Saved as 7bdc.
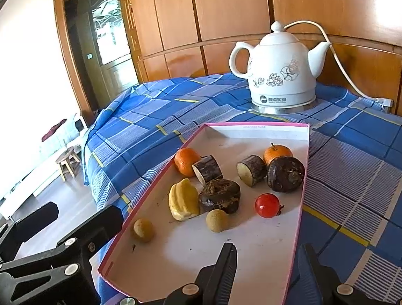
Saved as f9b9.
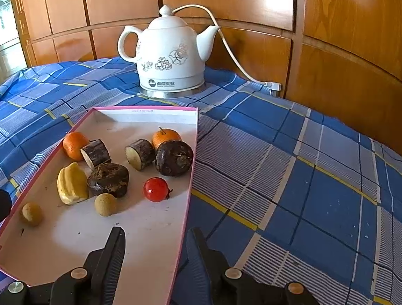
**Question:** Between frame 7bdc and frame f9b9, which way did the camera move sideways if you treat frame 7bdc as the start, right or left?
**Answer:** Right

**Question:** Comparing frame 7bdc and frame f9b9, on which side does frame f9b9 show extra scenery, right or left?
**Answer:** Right

